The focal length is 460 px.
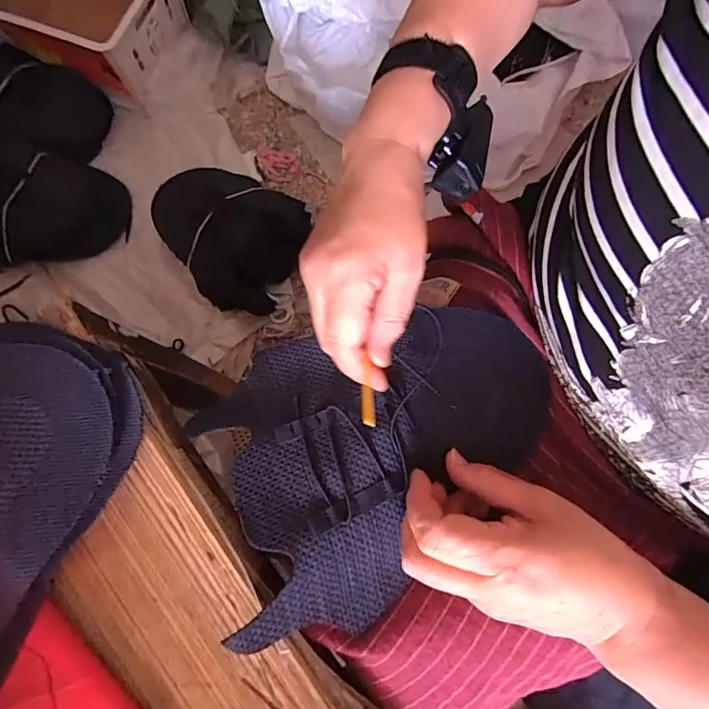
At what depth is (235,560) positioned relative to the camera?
0.956 ft

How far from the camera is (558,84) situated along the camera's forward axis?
2.710 feet

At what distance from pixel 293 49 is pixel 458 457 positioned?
83.8cm

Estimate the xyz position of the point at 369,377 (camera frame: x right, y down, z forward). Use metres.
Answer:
(0.010, 0.015, 0.286)

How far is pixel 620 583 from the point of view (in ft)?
0.77

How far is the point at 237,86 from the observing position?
921mm

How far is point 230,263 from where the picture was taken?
76.9 centimetres

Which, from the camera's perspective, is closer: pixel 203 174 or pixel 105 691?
pixel 105 691

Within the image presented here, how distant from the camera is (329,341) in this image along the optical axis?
267 millimetres

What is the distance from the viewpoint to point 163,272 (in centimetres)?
81.0

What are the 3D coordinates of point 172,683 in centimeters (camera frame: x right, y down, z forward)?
(-11.0, 19.9, 27.6)

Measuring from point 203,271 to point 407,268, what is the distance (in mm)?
571

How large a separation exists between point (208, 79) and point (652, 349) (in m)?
1.04

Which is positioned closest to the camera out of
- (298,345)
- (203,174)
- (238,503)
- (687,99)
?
(687,99)

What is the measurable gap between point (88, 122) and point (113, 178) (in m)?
0.13

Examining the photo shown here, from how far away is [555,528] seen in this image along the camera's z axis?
246 mm

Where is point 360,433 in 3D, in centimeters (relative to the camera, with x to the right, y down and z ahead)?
(0.4, 5.1, 29.7)

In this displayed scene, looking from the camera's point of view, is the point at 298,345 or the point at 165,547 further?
the point at 298,345

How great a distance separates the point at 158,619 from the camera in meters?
0.28

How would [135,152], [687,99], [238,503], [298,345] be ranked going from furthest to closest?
[135,152] > [298,345] > [238,503] > [687,99]

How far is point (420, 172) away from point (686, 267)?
5.72 inches

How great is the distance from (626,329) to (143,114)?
1.00 m

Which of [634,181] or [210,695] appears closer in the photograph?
[634,181]
